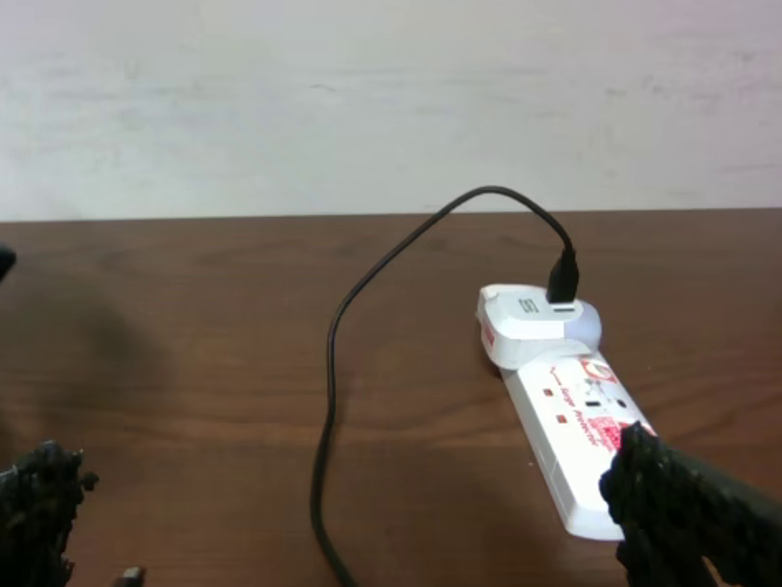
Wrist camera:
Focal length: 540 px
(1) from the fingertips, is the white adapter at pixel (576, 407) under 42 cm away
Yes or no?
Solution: Yes
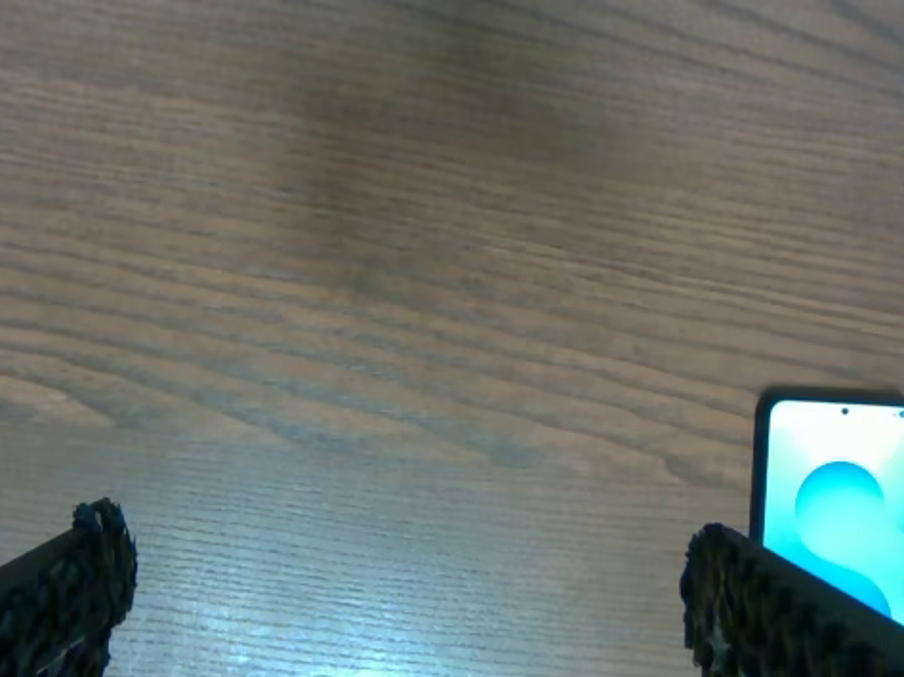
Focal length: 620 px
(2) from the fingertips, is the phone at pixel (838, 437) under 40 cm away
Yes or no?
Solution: Yes
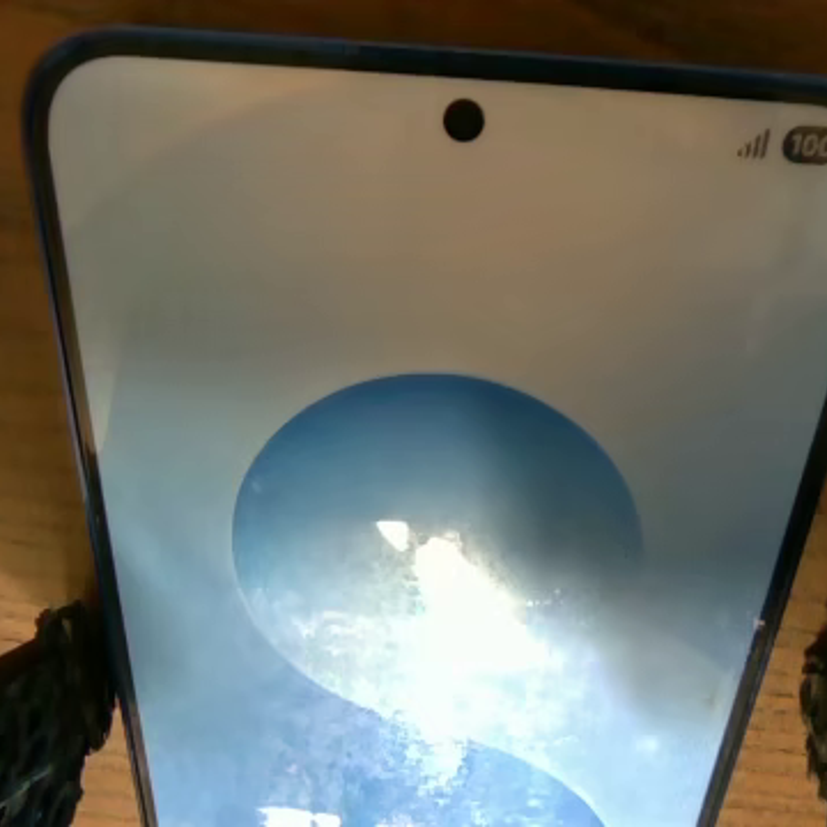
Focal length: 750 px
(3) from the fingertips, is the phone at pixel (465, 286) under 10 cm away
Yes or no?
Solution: Yes
